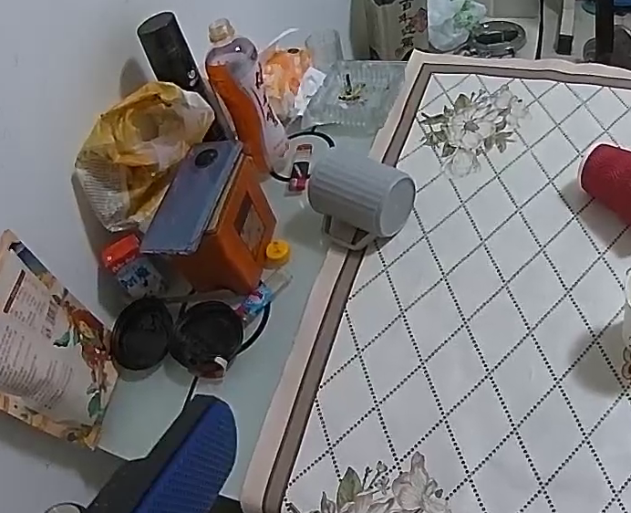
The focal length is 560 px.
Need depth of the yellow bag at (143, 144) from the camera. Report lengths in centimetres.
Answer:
About 64.0 centimetres from the camera.
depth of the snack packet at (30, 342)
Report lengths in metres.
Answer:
It's about 0.543 metres away.
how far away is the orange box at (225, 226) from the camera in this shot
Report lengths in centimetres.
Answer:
Approximately 60.3 centimetres.
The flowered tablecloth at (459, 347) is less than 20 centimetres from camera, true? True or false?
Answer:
false
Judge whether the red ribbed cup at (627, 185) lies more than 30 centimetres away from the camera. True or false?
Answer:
true
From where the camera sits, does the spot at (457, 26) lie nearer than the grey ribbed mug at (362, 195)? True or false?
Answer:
false
